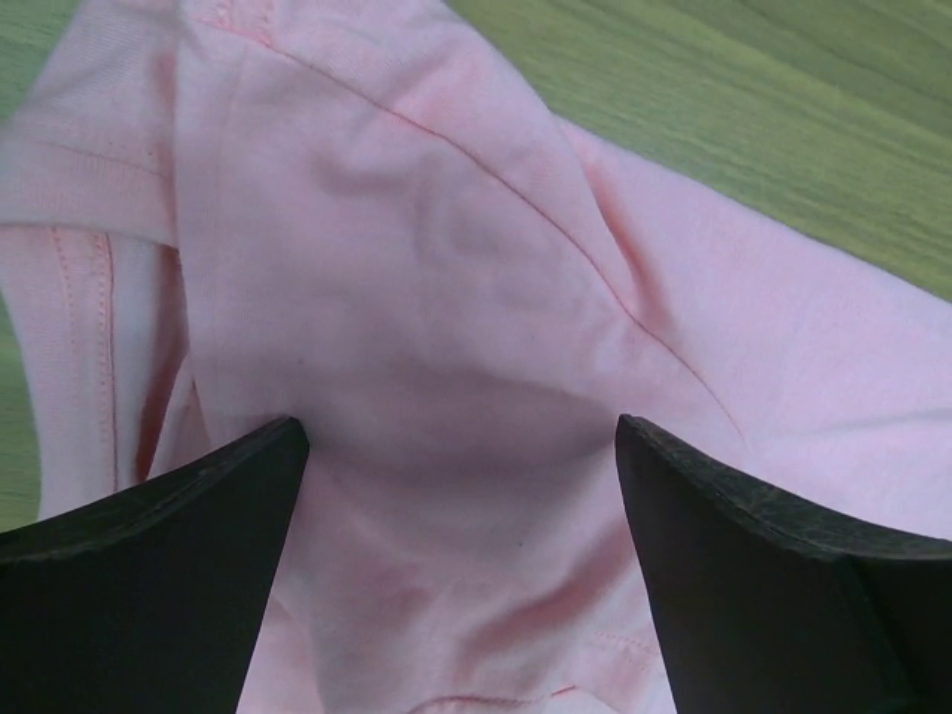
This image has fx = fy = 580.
Would the gripper have to move left or right to meet the pink cloth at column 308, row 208?
Answer: Left.
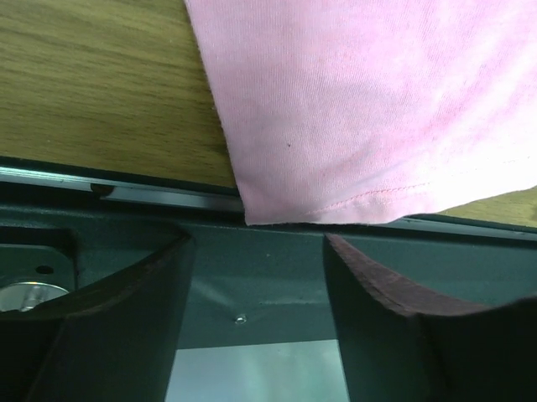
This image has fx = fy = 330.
Would the gripper have to move left or right to meet the pink cloth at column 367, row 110?
Answer: Right.
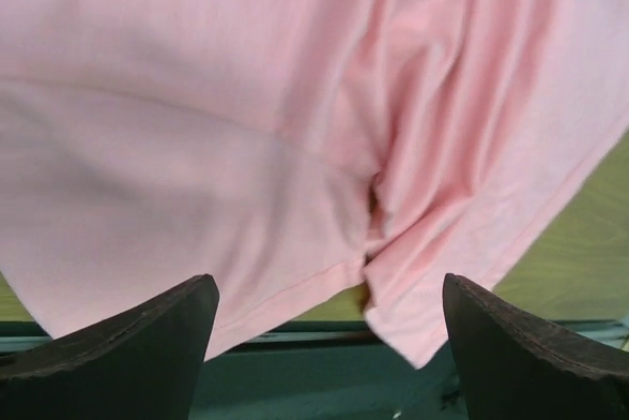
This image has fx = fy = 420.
Would the gripper have to move left or right to meet the pink cloth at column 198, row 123?
Answer: Left.
